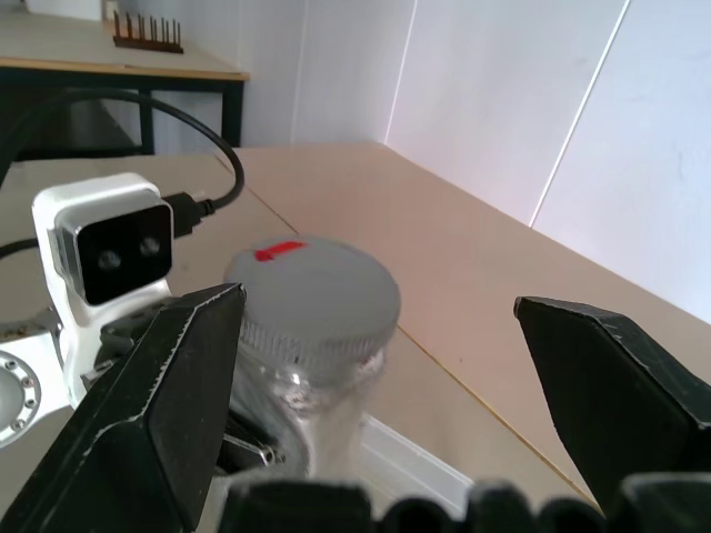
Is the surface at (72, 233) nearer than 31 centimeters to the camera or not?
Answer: Yes.
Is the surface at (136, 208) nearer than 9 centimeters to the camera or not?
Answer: No.
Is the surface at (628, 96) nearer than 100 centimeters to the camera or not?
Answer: Yes.
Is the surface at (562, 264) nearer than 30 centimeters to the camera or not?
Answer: No.
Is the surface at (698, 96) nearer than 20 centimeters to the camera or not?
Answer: No.
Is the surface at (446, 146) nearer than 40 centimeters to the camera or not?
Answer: No.
